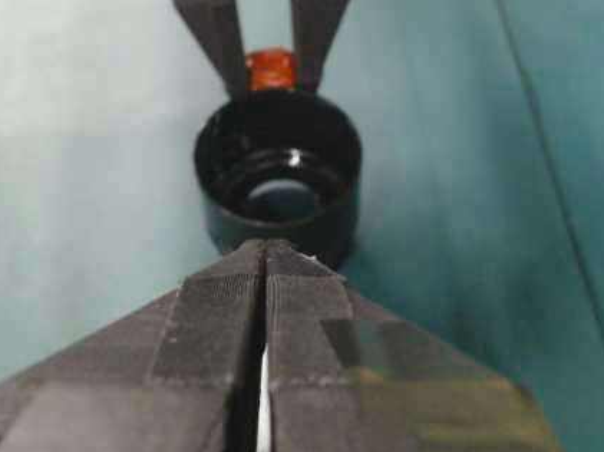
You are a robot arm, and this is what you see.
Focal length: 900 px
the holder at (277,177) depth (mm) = 440
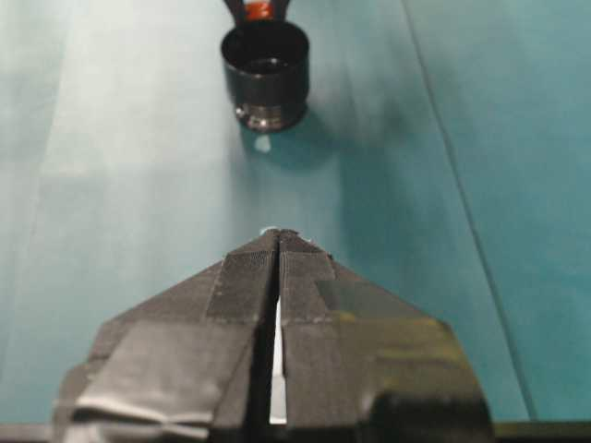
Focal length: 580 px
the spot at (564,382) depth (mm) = 367
